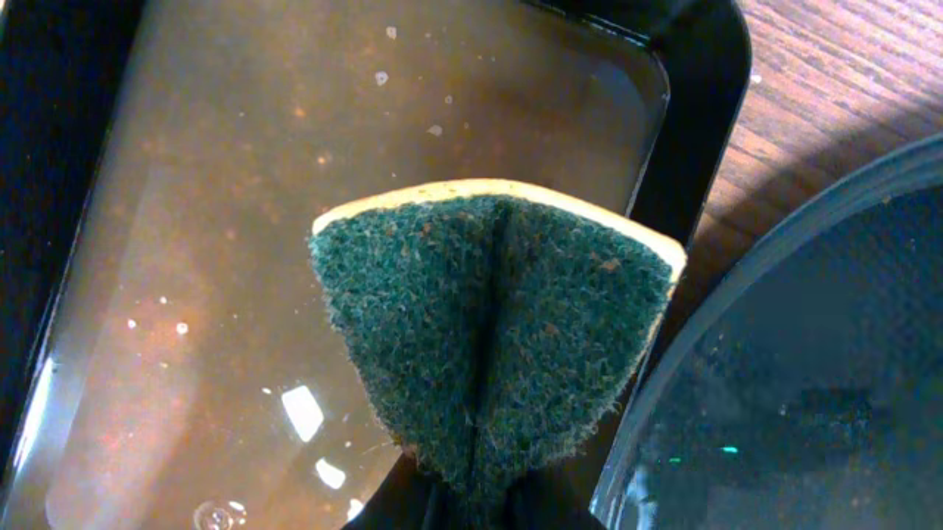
how far left or right do the fingers have to go to be in line with the green sponge
Tell me briefly.
Answer:
Something like 4 millimetres right.
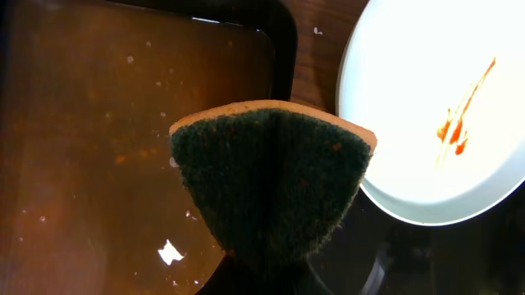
how far left or right do the fingers have to go to be in line with the green sponge
Tell me briefly.
Answer:
Something like 3 millimetres right.
